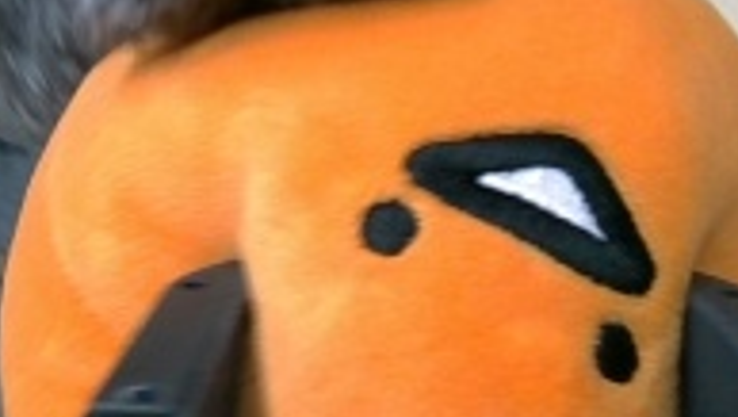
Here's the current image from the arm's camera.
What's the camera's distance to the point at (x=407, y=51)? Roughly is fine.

Along the camera's viewing axis, the point at (x=407, y=51) is 0.09 m out.

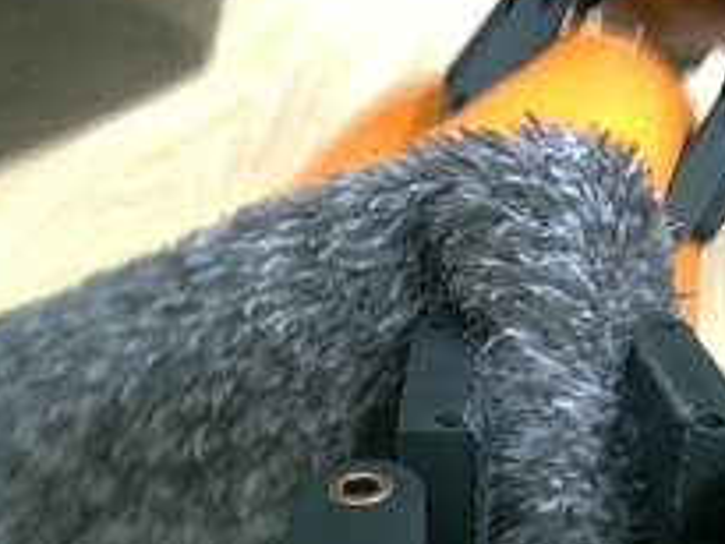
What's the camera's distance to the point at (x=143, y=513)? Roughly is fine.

Along the camera's viewing axis, the point at (x=143, y=513) is 0.11 m out.

